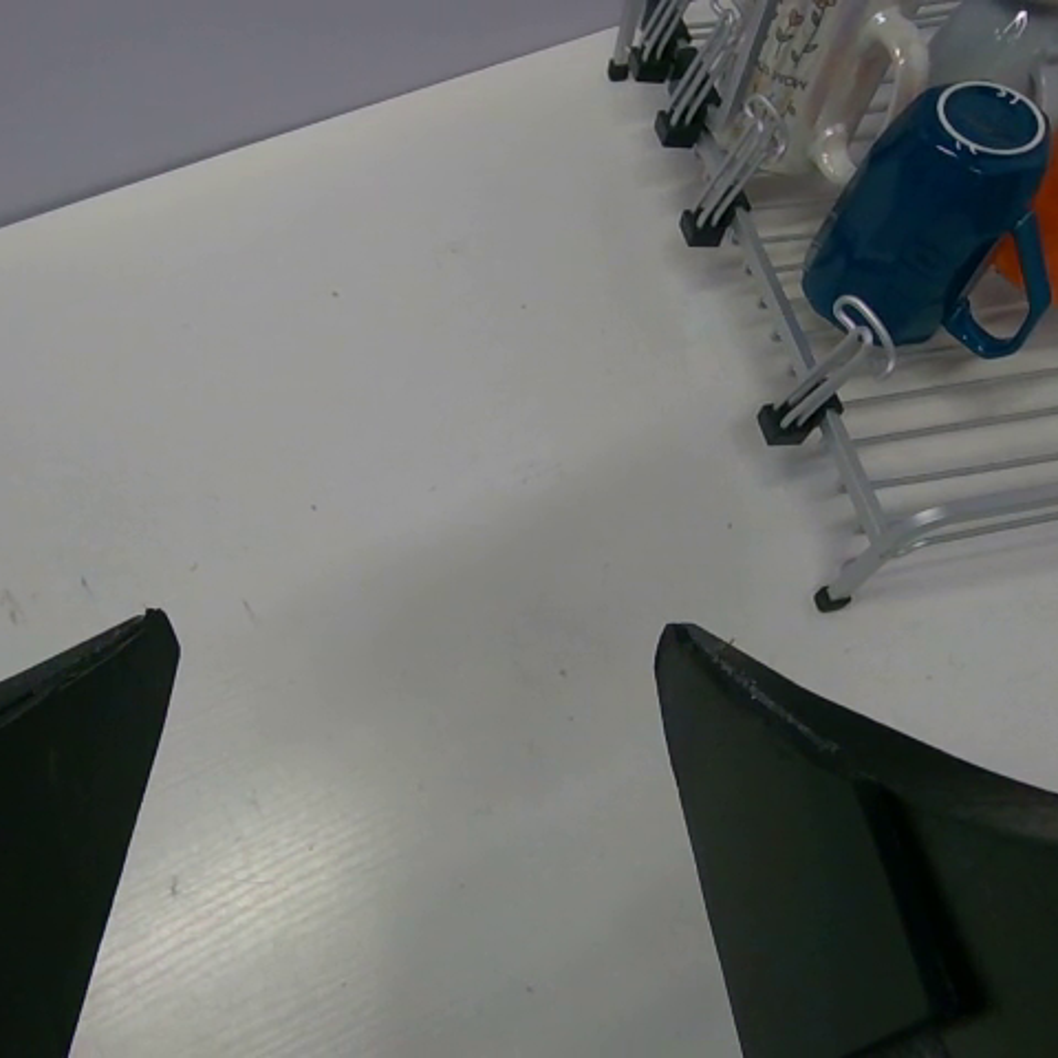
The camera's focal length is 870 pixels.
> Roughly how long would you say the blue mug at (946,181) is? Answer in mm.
I'd guess 127mm.
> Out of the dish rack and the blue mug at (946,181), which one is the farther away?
The dish rack is farther.
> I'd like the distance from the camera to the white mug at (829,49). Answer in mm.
About 445mm.
